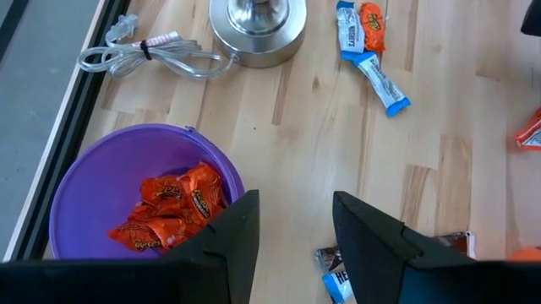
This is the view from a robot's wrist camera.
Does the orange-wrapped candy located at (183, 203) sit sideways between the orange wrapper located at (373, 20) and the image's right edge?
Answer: No.
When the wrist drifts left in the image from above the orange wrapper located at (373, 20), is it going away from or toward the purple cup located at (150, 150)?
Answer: Toward.
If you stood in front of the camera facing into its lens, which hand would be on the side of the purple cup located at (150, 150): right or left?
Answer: Right.
